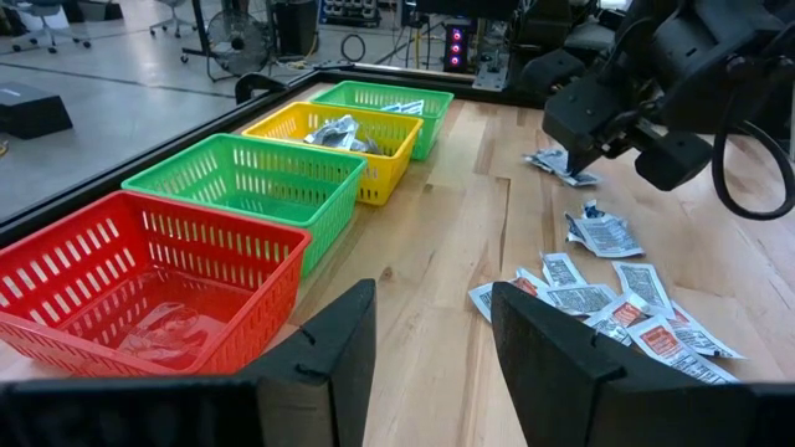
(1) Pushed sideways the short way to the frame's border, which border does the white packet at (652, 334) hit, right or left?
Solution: right
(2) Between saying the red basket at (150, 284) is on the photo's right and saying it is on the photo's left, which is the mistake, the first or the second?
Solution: the first
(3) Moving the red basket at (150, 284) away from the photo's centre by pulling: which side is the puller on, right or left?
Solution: left
